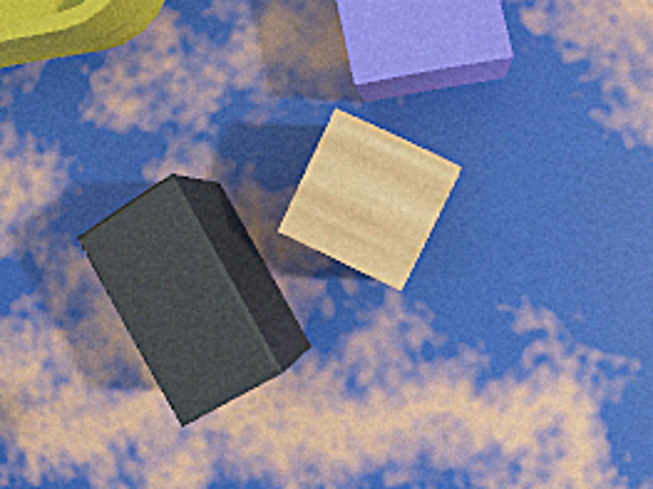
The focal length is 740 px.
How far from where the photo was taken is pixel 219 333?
0.178 m

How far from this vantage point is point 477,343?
21.2 cm

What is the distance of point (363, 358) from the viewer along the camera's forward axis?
0.711 ft

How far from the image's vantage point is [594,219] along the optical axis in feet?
0.676

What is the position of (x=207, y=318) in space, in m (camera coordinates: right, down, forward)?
(-0.029, 0.018, 0.178)

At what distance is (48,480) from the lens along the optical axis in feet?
0.766

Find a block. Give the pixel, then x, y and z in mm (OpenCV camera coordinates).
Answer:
[194,294], at (-32, 12, 179)

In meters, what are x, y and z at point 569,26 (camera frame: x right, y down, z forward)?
(0.071, -0.066, 0.206)

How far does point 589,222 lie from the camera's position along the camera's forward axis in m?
0.206

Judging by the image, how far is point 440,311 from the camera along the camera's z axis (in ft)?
0.700

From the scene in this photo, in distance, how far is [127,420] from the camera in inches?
8.99
